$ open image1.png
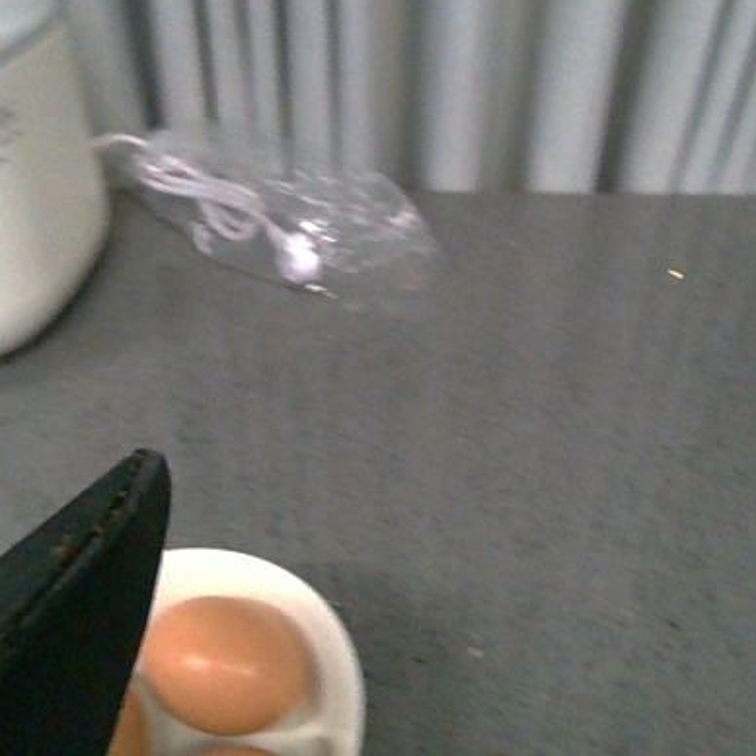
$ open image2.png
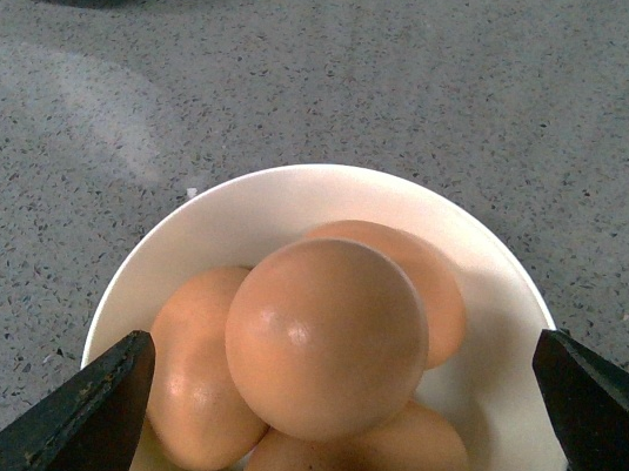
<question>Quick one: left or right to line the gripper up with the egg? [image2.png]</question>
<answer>left</answer>
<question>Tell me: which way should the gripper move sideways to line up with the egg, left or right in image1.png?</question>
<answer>left</answer>
